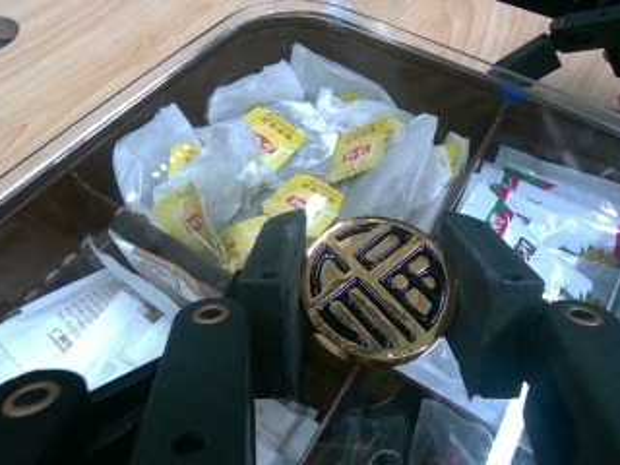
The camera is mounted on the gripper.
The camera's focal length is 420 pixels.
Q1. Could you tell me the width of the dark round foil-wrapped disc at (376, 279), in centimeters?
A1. 3.0 cm.

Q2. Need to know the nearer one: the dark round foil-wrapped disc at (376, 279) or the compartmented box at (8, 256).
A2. The dark round foil-wrapped disc.

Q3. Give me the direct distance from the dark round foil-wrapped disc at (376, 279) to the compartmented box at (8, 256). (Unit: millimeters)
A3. 136 mm.

